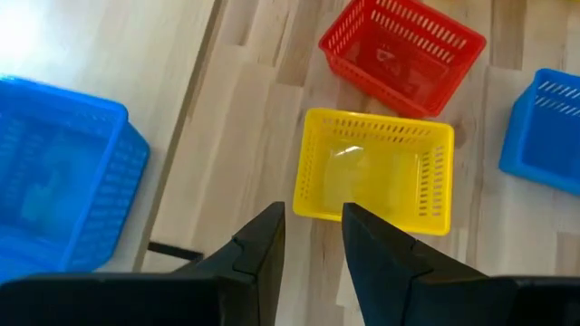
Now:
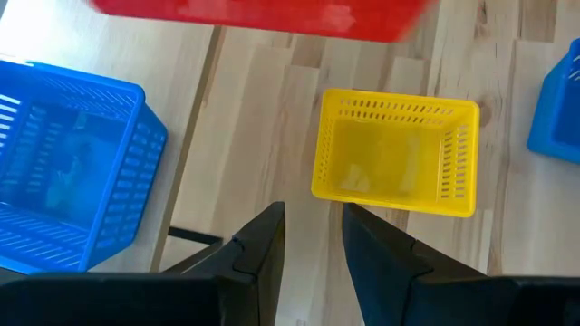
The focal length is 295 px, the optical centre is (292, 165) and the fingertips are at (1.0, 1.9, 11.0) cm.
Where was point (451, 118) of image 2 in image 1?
[428, 138]
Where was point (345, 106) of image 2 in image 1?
[328, 125]
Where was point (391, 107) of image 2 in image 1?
[372, 127]
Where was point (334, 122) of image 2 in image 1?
[317, 140]
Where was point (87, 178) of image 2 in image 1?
[65, 193]
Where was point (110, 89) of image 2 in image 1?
[92, 107]
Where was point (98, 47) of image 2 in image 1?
[83, 62]
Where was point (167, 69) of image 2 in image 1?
[152, 87]
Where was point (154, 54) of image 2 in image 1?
[139, 71]
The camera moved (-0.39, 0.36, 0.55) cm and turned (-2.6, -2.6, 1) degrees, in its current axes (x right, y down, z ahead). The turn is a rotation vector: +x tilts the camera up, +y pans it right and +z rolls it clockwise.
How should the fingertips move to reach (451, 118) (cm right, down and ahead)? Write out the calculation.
In image 1: (428, 138)
Lens distortion: small
Without the rotation = (428, 138) rotated by (2.6, 2.6, -1) degrees = (445, 121)
Parallax in x = 445 - 451 = -6 px, too small to triangulate
Depth by eye ≈ 31.0 cm
Right of the camera ≈ 17.0 cm
Down from the camera ≈ -5.1 cm
Offset = (right, down, depth) - fingertips = (17.0, -5.1, 31.0) - (1.0, 1.9, 11.0) = (16.0, -7.0, 20.0) cm
Would closing now pinch that exact spot? no
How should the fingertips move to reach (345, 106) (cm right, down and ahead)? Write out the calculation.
In image 1: (328, 125)
Lens distortion: small
Without the rotation = (328, 125) rotated by (2.6, 2.6, -1) degrees = (341, 110)
Parallax in x = 341 - 345 = -4 px, too small to triangulate
Depth by eye ≈ 32.6 cm
Right of the camera = (x - centre x) × depth / focal length = (345 - 292) × 32.6 / 295 = 5.9 cm
Down from the camera = (y - centre y) × depth / focal length = (106 - 165) × 32.6 / 295 = -6.5 cm
Offset = (right, down, depth) - fingertips = (5.9, -6.5, 32.6) - (1.0, 1.9, 11.0) = (4.9, -8.4, 21.6) cm
Would closing now pinch that exact spot? no
